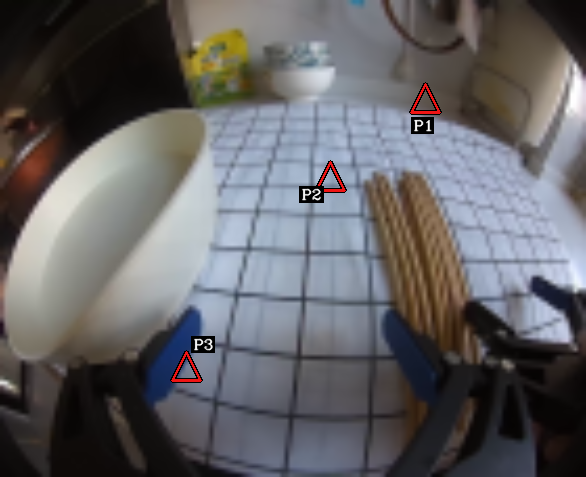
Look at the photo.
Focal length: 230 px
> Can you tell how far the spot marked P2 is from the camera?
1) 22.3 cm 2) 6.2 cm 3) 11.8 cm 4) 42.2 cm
1
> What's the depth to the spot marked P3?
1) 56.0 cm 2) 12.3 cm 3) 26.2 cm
2
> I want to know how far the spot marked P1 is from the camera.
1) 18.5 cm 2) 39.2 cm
2
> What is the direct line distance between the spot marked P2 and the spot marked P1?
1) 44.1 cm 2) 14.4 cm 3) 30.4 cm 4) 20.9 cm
1
